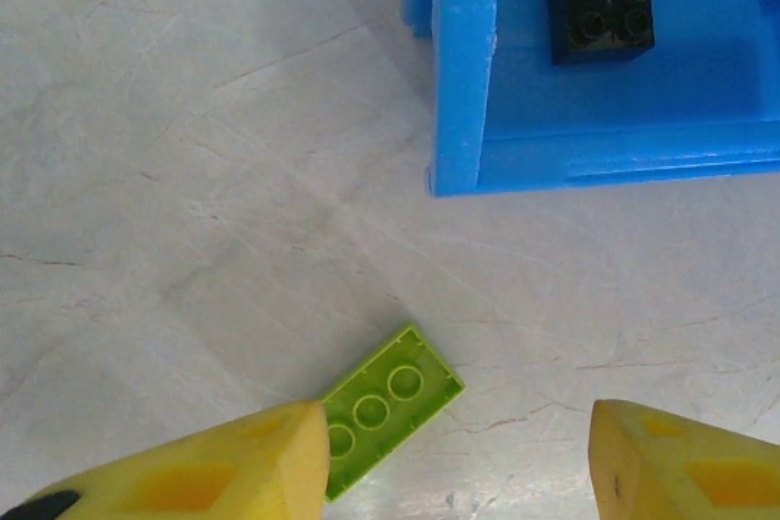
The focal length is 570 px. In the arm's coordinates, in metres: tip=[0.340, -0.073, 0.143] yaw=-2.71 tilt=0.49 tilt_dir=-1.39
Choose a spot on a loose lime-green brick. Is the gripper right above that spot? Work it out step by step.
Loose lime-green brick: pixel (383, 403)
Spot straight below the gripper: (413, 315)
Offset right in the picture ≈ -0.012 m
Offset up in the picture ≈ -0.030 m
Picture right, in the arm's axes = (cos(yaw), sin(yaw)) = (cos(-2.71), sin(-2.71)) = (-0.908, -0.418)
Picture up, in the arm's axes = (-sin(yaw), cos(yaw)) = (0.418, -0.908)
Move = offset right · picture right + offset up · picture up = -0.012 · (-0.908, -0.418) + (-0.030) · (0.418, -0.908) = (-0.002, 0.032) m
New position = tip + move = (0.340, -0.073) + (-0.002, 0.032) = (0.338, -0.041) m
Length of the move = √((-0.002)² + 0.032²) = 0.032 m
Lined up (within 0.02 m)? 0.032 ≥ 0.02, so no
